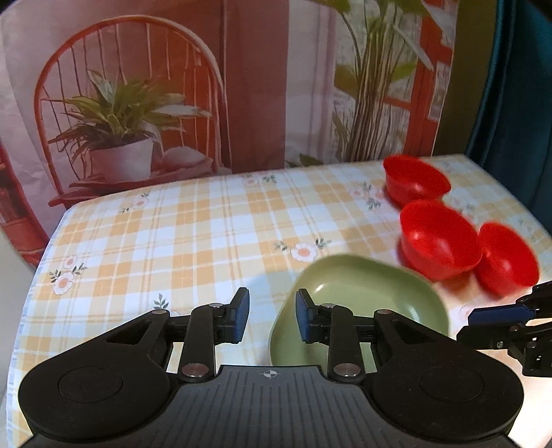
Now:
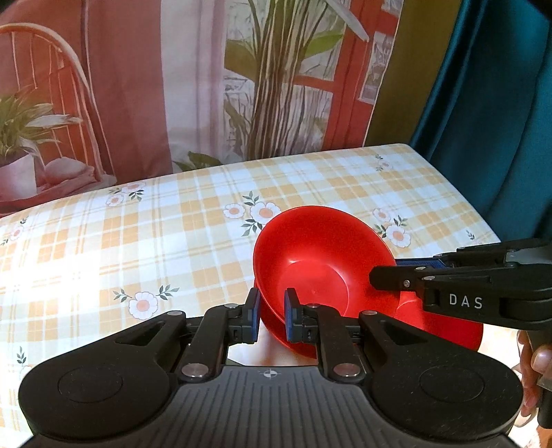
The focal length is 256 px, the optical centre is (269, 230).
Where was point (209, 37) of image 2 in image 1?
[324, 60]
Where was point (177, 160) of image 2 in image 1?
[289, 160]
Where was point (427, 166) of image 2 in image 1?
[482, 171]
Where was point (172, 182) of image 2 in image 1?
[298, 172]
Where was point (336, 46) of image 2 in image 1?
[412, 74]
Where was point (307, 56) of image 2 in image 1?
[393, 81]
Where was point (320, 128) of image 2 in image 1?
[401, 140]
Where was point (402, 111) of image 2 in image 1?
[458, 127]
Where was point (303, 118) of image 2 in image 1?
[389, 131]
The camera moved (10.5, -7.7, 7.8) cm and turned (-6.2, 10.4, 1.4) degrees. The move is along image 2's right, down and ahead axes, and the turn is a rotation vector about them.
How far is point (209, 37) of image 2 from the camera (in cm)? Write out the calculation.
Same point in image 1: (324, 60)
Lens distortion: too large to triangulate
Estimated depth ≈ 26.6 cm
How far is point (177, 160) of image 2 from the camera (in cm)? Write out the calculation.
Same point in image 1: (289, 160)
Lens distortion: too large to triangulate
Estimated depth ≈ 40.9 cm
